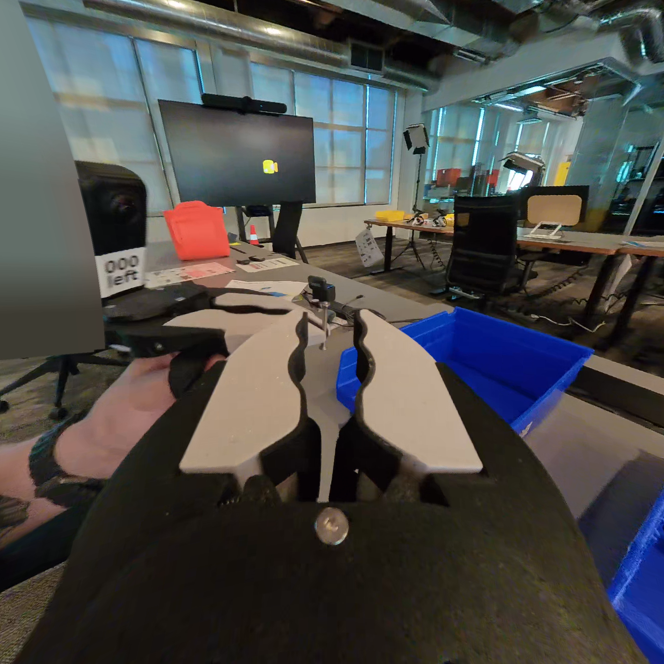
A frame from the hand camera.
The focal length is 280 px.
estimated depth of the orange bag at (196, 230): 1582 millimetres.
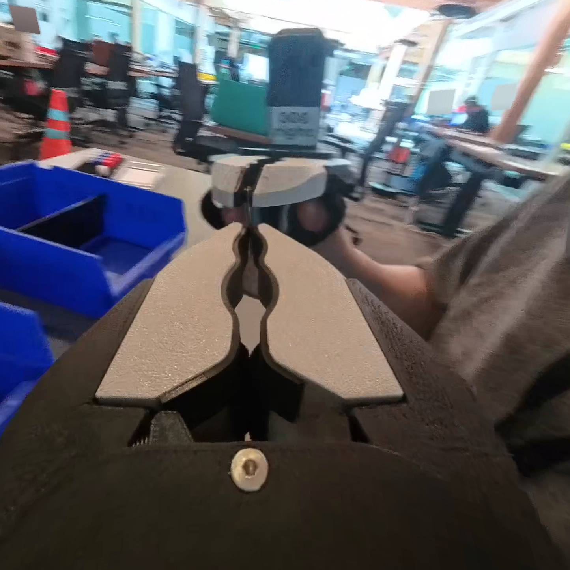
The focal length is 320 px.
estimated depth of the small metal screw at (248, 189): 131 millimetres.
